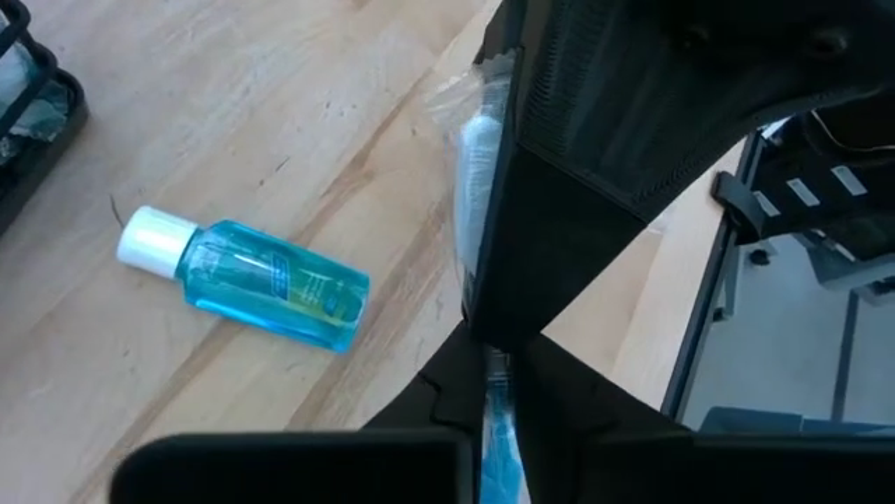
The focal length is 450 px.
The white cap, left of the hand or right of it?
Options: right | left
left
How deep is the white cap relative to the fingertips, in the gripper's pointing direction?
Options: 5.5cm | 3.0cm
5.5cm
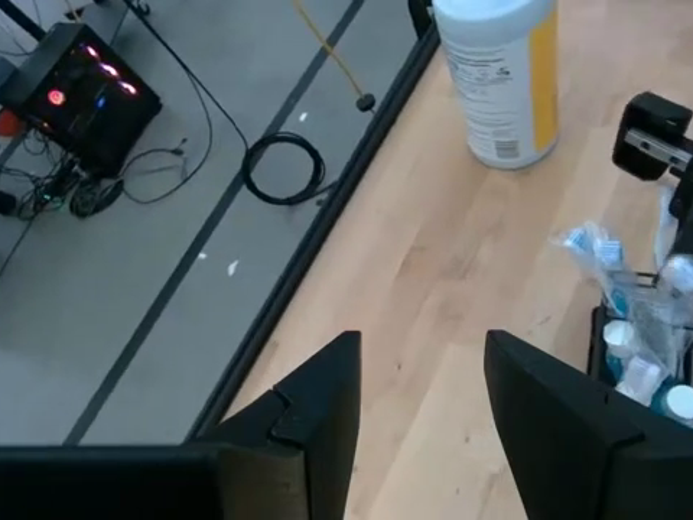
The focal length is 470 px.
The white cap seen at (683, 397), left of the hand or right of it?
Options: right | left
right
How deep is the white cap seen at (683, 397) relative to the fingertips, in the gripper's pointing direction?
Options: 4.4cm | 8.6cm | 16.8cm | 32.6cm
16.8cm
